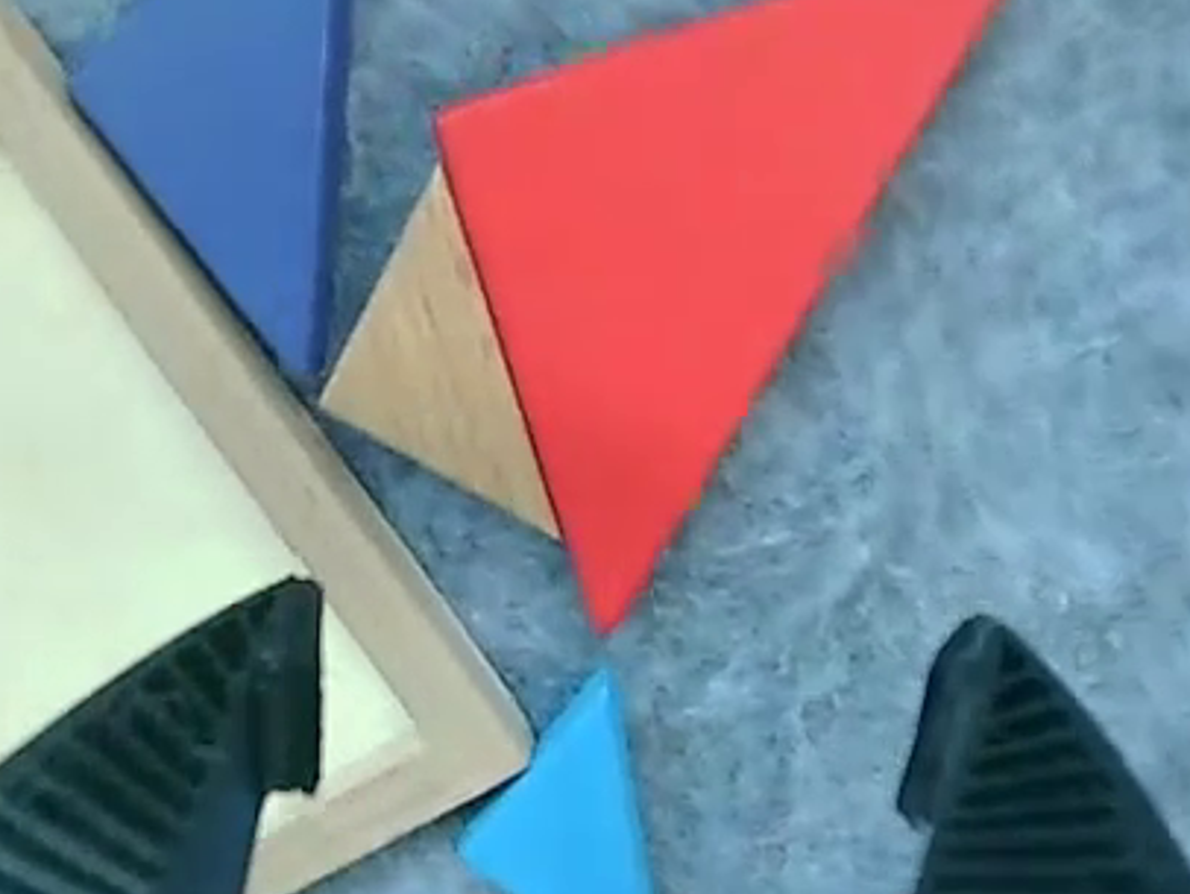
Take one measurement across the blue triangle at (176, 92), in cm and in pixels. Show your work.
True span ~ 3.4 cm
Edges: (72, 85), (344, 105)
Span in the image = sqrt((344 - 72)**2 + (105 - 85)**2) = 273 px
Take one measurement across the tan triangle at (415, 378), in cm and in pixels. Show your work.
True span ~ 2.3 cm
Edges: (326, 407), (499, 352)
Span in the image = sqrt((499 - 326)**2 + (407 - 352)**2) = 182 px
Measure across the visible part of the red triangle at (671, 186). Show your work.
True span ~ 4.1 cm
Edges: (511, 89), (822, 277)
Span in the image = sqrt((822 - 511)**2 + (277 - 89)**2) = 363 px
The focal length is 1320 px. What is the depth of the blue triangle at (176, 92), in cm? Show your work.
Distance = focal length * true span / span in the image = 1320 * 3.4 / 273 = 16.4 cm
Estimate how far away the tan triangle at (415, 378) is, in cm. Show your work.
Distance = focal length * true span / span in the image = 1320 * 2.3 / 182 = 16.7 cm
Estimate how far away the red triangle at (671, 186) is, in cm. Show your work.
Distance = focal length * true span / span in the image = 1320 * 4.1 / 363 = 14.9 cm
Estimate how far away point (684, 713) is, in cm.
17.7
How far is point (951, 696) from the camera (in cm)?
10.3
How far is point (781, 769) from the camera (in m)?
0.176
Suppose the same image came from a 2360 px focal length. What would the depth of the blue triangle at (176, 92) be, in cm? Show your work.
Distance = focal length * true span / span in the image = 2360 * 3.4 / 273 = 29.4 cm
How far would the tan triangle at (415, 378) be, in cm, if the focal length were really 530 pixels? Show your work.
Distance = focal length * true span / span in the image = 530 * 2.3 / 182 = 6.7 cm
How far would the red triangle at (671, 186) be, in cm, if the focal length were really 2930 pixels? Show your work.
Distance = focal length * true span / span in the image = 2930 * 4.1 / 363 = 33.1 cm
